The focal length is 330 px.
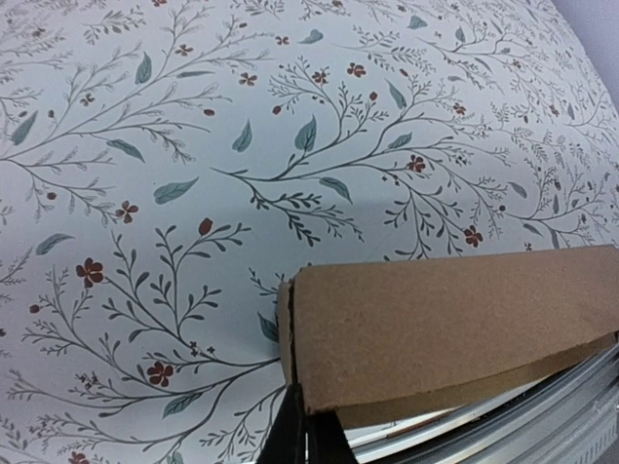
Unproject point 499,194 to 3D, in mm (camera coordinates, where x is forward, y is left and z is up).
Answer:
(263, -170, 33)

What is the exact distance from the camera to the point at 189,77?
0.737ft

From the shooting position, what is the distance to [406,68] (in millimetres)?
274

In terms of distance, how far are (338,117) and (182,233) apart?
0.142 meters

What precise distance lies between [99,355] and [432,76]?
352mm

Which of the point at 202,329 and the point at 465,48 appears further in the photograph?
the point at 465,48

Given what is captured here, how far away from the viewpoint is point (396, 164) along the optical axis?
0.244 meters

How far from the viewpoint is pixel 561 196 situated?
0.941 feet

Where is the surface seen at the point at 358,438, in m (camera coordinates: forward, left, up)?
(0.191, -0.033, -0.137)

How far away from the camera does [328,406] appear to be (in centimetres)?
6.8

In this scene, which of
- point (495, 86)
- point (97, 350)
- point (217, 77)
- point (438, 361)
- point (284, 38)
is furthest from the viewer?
point (495, 86)

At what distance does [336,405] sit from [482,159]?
0.269 m

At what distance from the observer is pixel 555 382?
23.9cm

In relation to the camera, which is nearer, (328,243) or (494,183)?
(328,243)

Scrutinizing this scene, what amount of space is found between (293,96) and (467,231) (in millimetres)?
172

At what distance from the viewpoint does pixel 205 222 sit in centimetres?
20.3

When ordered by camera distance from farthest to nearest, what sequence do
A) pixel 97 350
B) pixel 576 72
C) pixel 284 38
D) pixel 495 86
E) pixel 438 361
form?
pixel 576 72 → pixel 495 86 → pixel 284 38 → pixel 97 350 → pixel 438 361

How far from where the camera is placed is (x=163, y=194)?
0.201 m

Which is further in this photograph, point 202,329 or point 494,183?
point 494,183

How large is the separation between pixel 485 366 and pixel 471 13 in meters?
0.445

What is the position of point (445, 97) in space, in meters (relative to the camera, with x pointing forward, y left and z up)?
(0.276, -0.128, 0.125)

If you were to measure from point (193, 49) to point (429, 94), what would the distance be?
20.9 cm

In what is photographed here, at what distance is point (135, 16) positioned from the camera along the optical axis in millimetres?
229
